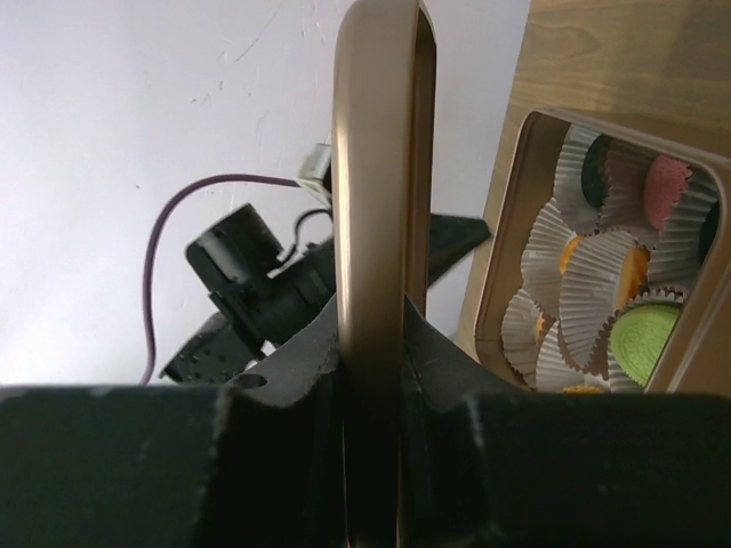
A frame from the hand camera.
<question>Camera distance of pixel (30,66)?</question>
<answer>Approx. 20.2 inches.</answer>
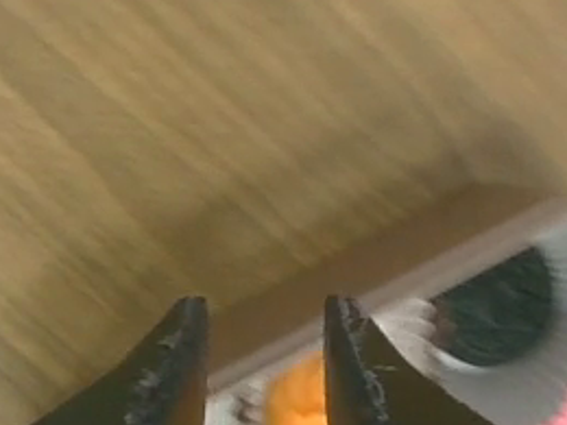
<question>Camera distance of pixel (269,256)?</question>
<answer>Approx. 10.7 inches.</answer>
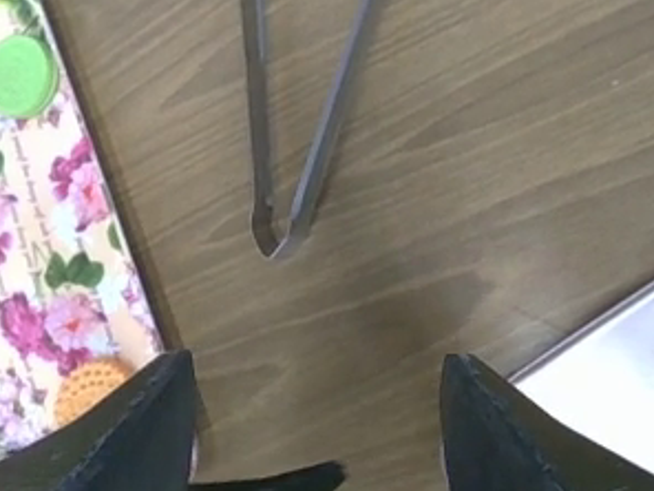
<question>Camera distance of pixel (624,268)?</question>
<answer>Approx. 14.0 inches.</answer>
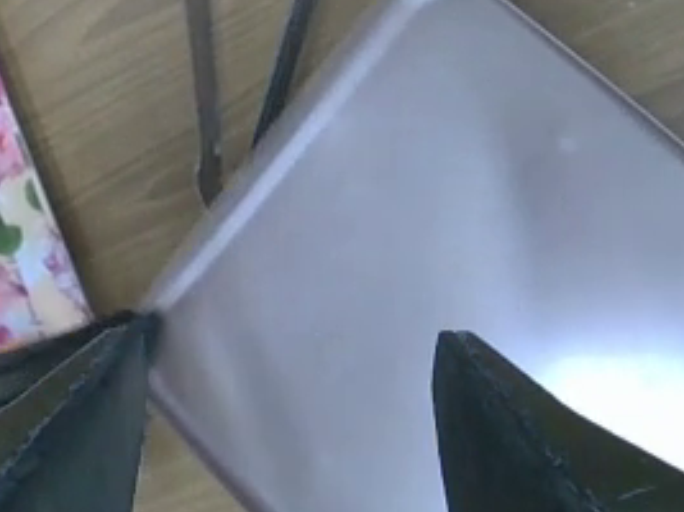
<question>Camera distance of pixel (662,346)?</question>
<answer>Approx. 12.6 inches.</answer>
